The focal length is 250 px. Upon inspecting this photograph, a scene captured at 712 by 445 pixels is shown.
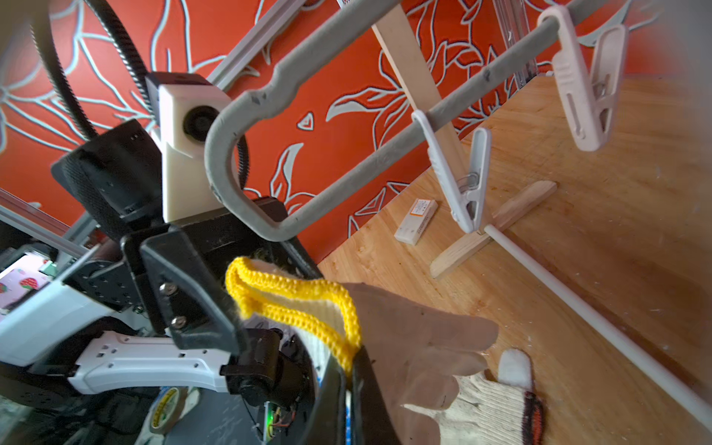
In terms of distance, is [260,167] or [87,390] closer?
[87,390]

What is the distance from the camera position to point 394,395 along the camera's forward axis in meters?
0.112

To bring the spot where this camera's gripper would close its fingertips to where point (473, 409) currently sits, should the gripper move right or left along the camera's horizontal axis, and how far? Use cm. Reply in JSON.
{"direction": "right", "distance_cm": 13.8}

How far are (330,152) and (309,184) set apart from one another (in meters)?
0.092

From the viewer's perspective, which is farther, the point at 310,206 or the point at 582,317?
the point at 582,317

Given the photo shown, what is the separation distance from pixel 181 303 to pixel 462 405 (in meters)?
0.308

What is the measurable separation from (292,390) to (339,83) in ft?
1.852

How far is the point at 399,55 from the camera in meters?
0.234

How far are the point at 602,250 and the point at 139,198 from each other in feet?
1.561

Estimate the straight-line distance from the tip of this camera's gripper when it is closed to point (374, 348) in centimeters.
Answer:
1.2

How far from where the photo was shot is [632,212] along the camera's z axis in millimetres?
300

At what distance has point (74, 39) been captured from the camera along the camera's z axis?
0.426 m

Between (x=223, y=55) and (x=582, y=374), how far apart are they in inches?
26.84

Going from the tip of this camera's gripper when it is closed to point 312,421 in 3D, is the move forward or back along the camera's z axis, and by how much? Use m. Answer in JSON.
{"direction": "back", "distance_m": 0.034}

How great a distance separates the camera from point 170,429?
61.4 centimetres

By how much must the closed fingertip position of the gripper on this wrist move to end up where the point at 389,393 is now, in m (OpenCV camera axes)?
(0.017, 0.021, 0.013)

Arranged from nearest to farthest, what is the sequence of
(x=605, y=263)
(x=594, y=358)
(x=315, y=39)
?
(x=315, y=39) < (x=594, y=358) < (x=605, y=263)

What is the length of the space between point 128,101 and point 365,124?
481 mm

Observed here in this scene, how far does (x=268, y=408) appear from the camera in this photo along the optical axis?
0.443 m

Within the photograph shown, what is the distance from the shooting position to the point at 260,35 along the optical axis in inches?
18.33

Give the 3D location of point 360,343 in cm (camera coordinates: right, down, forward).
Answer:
(0.4, 4.0, 8.5)

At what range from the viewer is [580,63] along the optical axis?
13.6cm

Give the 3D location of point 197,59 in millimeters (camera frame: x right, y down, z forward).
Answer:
(-286, -278, 471)

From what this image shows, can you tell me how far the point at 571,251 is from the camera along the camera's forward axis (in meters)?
0.316

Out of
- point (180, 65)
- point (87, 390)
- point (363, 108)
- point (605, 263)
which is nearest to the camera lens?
point (605, 263)

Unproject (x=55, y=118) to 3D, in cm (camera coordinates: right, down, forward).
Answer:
(-56.8, -17.7, 48.1)

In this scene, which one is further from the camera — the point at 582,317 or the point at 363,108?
the point at 363,108
